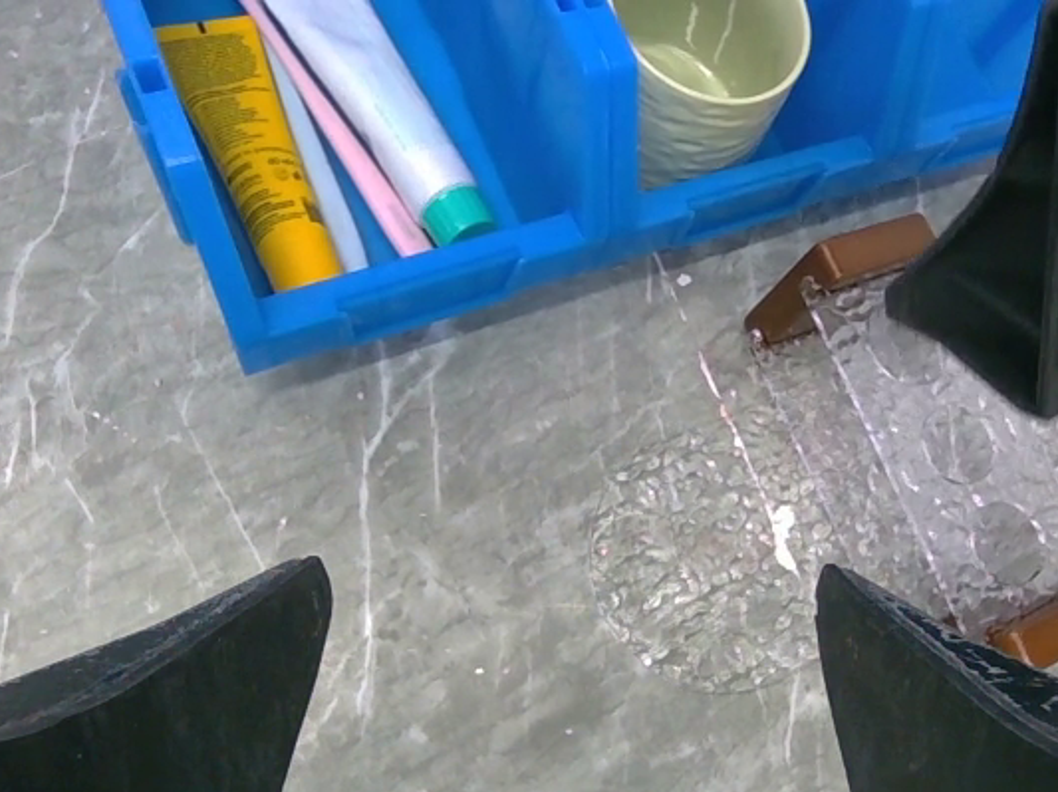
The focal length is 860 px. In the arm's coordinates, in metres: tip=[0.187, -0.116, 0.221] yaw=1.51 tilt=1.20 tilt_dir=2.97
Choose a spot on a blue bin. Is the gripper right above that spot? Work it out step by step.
Blue bin: pixel (900, 104)
Spot straight below the gripper: (446, 673)
Offset right in the image ~ 0.177 m
Offset up in the image ~ 0.249 m
Image right, in the arm's axes = (cos(yaw), sin(yaw)) = (cos(1.51), sin(1.51)) = (0.061, 0.998)
Image up, in the arm's axes = (-sin(yaw), cos(yaw)) = (-0.998, 0.061)
Move = offset right * image right + offset up * image up = 0.177 * (0.061, 0.998) + 0.249 * (-0.998, 0.061) = (-0.238, 0.192) m
New position = tip + move = (0.187, -0.116) + (-0.238, 0.192) = (-0.051, 0.076) m
Distance to move = sqrt((-0.238)**2 + 0.192**2) = 0.306 m
Lined up (within 0.02 m)? 0.306 >= 0.02, so no
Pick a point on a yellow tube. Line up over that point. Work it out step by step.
Yellow tube: pixel (211, 50)
Spot straight below the gripper: (446, 673)
Offset right in the image ~ -0.121 m
Offset up in the image ~ 0.259 m
Image right, in the arm's axes = (cos(yaw), sin(yaw)) = (cos(1.51), sin(1.51)) = (0.061, 0.998)
Image up, in the arm's axes = (-sin(yaw), cos(yaw)) = (-0.998, 0.061)
Move = offset right * image right + offset up * image up = -0.121 * (0.061, 0.998) + 0.259 * (-0.998, 0.061) = (-0.266, -0.105) m
New position = tip + move = (0.187, -0.116) + (-0.266, -0.105) = (-0.079, -0.221) m
Distance to move = sqrt((-0.266)**2 + (-0.105)**2) = 0.286 m
Already lined up (within 0.02 m)? 0.286 >= 0.02, so no
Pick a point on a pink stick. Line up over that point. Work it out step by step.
Pink stick: pixel (374, 179)
Spot straight below the gripper: (446, 673)
Offset right in the image ~ -0.047 m
Offset up in the image ~ 0.209 m
Image right, in the arm's axes = (cos(yaw), sin(yaw)) = (cos(1.51), sin(1.51)) = (0.061, 0.998)
Image up, in the arm's axes = (-sin(yaw), cos(yaw)) = (-0.998, 0.061)
Move = offset right * image right + offset up * image up = -0.047 * (0.061, 0.998) + 0.209 * (-0.998, 0.061) = (-0.211, -0.034) m
New position = tip + move = (0.187, -0.116) + (-0.211, -0.034) = (-0.024, -0.150) m
Distance to move = sqrt((-0.211)**2 + (-0.034)**2) = 0.214 m
Already lined up (within 0.02 m)? 0.214 >= 0.02, so no
